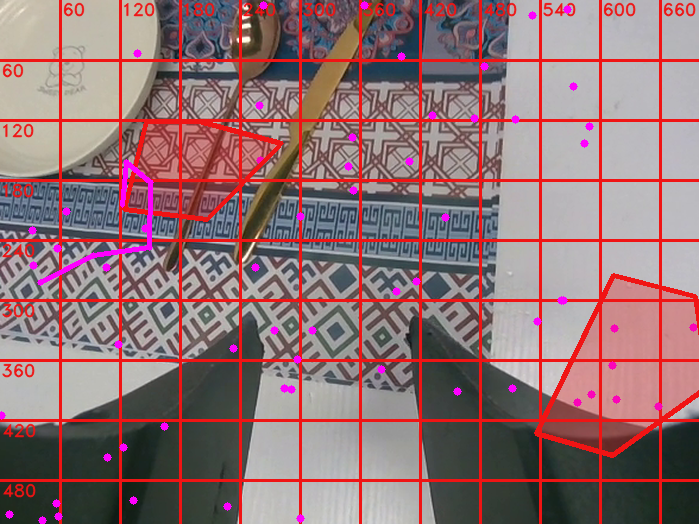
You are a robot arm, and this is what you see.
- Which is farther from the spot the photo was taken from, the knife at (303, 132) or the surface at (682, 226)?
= knife at (303, 132)
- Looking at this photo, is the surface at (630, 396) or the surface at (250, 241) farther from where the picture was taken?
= surface at (250, 241)
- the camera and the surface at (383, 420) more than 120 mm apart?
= yes
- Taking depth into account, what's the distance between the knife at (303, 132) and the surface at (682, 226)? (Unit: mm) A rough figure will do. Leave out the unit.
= 252
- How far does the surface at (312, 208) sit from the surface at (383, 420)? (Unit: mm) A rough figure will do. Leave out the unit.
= 150
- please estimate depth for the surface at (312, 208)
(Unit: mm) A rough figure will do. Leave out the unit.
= 327
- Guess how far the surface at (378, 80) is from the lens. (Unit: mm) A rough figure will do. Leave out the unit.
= 336
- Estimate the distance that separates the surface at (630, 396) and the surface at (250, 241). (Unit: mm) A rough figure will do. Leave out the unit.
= 260
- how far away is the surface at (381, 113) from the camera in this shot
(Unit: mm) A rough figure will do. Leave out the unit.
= 329
